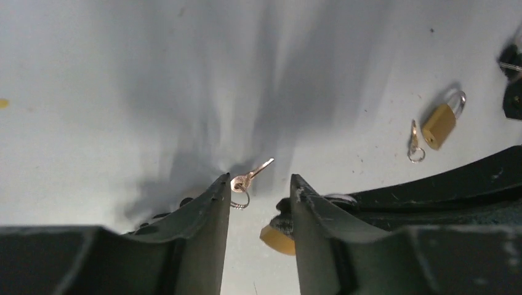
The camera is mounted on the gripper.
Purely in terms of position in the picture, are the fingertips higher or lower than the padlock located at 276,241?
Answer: higher
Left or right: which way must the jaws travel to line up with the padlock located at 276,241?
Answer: right
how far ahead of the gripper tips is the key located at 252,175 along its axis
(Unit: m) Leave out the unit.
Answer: 0.021
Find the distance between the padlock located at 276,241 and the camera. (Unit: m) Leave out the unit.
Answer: 0.170
